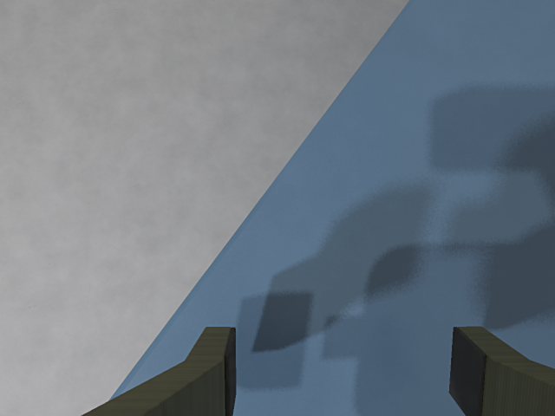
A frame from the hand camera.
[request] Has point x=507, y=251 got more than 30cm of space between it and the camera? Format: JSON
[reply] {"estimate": false}
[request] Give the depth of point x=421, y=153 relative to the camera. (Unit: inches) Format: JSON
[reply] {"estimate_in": 6.2}
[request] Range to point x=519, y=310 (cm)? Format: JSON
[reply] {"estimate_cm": 14.7}
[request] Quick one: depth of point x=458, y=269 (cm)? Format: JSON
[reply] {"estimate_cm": 14.8}
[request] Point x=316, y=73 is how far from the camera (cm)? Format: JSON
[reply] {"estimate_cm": 100.4}
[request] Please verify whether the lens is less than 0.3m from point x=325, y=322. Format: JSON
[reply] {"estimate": true}
